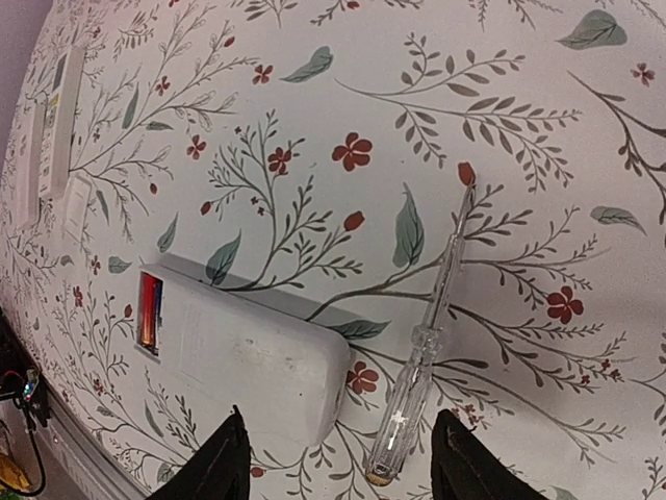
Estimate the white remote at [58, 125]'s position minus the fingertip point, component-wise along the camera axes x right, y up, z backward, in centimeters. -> [-24.7, 16.1, -14.3]
